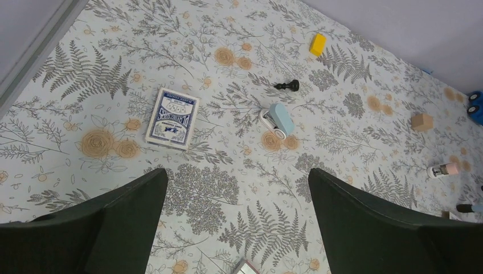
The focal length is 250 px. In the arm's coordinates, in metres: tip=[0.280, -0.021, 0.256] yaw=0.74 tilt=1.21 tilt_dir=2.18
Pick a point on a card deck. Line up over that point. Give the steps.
Card deck: pixel (172, 118)
Where the gripper would land: (187, 199)
Error right in the picture ≈ -0.034 m
Error up in the picture ≈ 0.120 m
Picture right, in the arm's axes = (cos(yaw), sin(yaw)) = (cos(0.74), sin(0.74)) = (0.738, 0.674)
Picture up, in the arm's axes = (-sin(yaw), cos(yaw)) = (-0.674, 0.738)
Move = error right × picture right + error up × picture up = -0.034 × (0.738, 0.674) + 0.120 × (-0.674, 0.738) = (-0.106, 0.066) m
Target = tip + move = (0.280, -0.021) + (-0.106, 0.066) = (0.174, 0.045) m
Length of the move = √((-0.106)² + 0.066²) = 0.125 m
Lined up already (within 0.02 m)? 0.125 ≥ 0.02, so no
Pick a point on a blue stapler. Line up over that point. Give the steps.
Blue stapler: pixel (280, 119)
Where the gripper would land: (187, 199)
Error right in the picture ≈ 0.141 m
Error up in the picture ≈ 0.132 m
Picture right, in the arm's axes = (cos(yaw), sin(yaw)) = (cos(0.74), sin(0.74)) = (0.738, 0.674)
Picture up, in the arm's axes = (-sin(yaw), cos(yaw)) = (-0.674, 0.738)
Move = error right × picture right + error up × picture up = 0.141 × (0.738, 0.674) + 0.132 × (-0.674, 0.738) = (0.015, 0.192) m
Target = tip + move = (0.280, -0.021) + (0.015, 0.192) = (0.295, 0.171) m
Length of the move = √(0.015² + 0.192²) = 0.193 m
Lined up already (within 0.02 m)? 0.193 ≥ 0.02, so no
